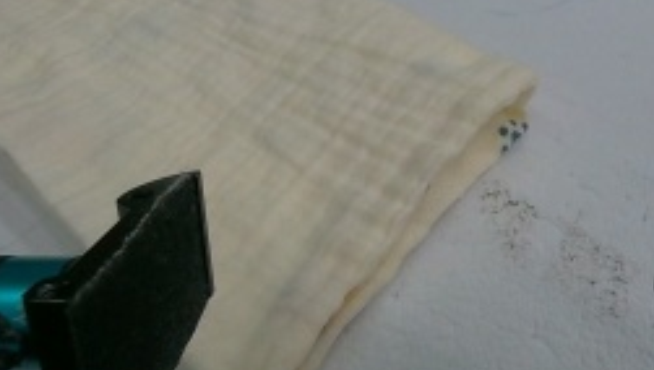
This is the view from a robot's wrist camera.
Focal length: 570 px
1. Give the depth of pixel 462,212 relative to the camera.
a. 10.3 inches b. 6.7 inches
b
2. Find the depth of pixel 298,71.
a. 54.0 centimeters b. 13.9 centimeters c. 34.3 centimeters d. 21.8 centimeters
d
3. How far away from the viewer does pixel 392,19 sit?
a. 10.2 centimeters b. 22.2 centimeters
b
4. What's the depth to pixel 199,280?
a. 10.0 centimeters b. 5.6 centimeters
a
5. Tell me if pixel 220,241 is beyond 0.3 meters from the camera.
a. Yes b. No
b
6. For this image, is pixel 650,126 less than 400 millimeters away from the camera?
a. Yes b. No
a
